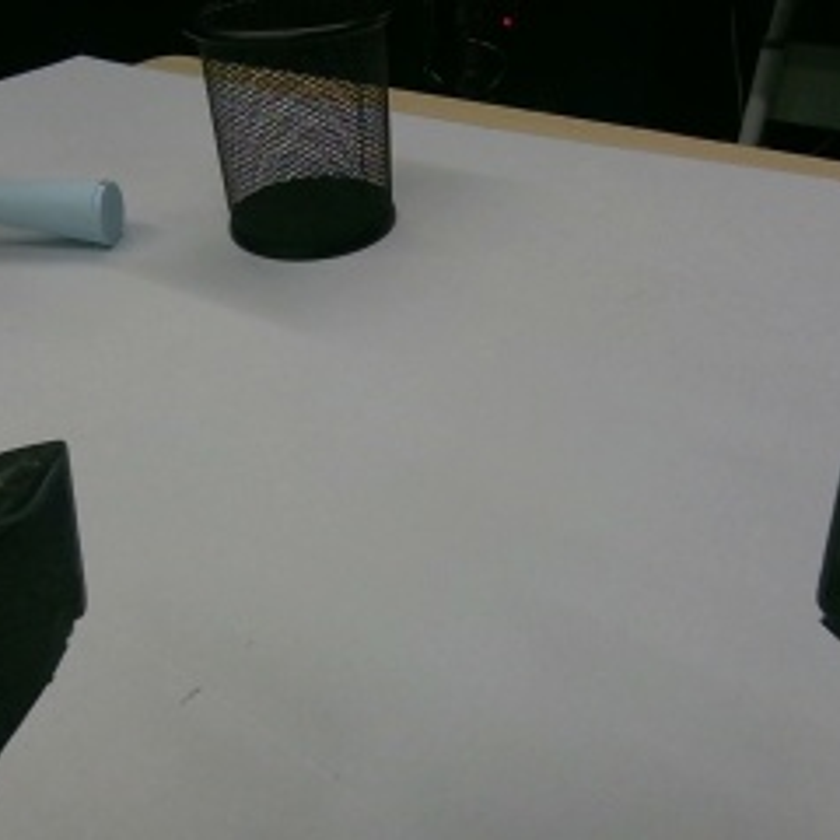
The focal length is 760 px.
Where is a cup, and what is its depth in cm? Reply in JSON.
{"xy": [292, 50], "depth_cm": 29.4}
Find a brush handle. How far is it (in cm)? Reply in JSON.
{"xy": [68, 208], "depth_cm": 35.8}
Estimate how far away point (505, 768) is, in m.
0.169
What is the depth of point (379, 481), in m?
0.240
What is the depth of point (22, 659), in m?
0.072
